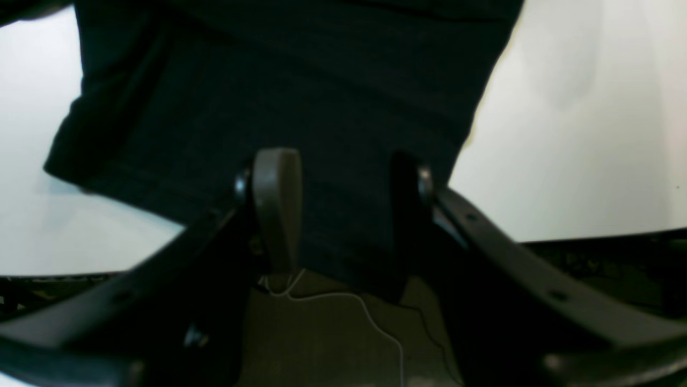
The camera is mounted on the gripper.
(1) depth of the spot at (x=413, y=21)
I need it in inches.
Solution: roughly 7.3 in
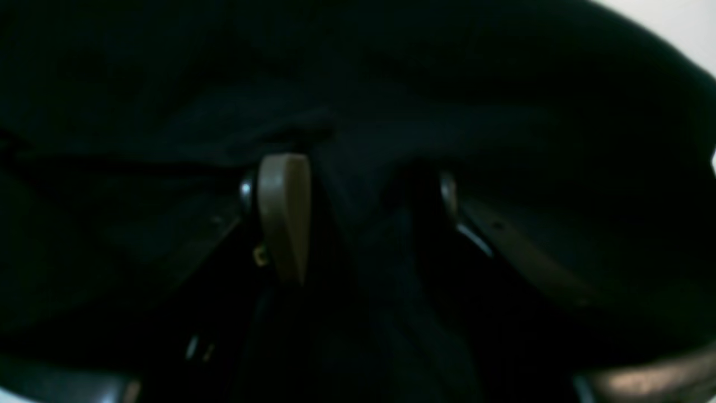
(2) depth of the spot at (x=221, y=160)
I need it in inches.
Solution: roughly 4.2 in
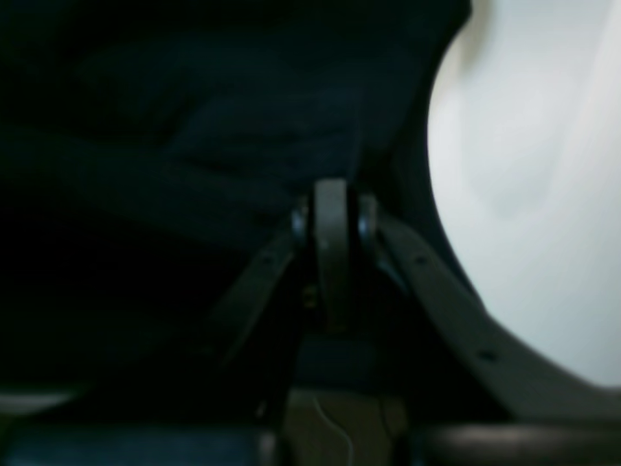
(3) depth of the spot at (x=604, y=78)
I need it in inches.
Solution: roughly 7.8 in
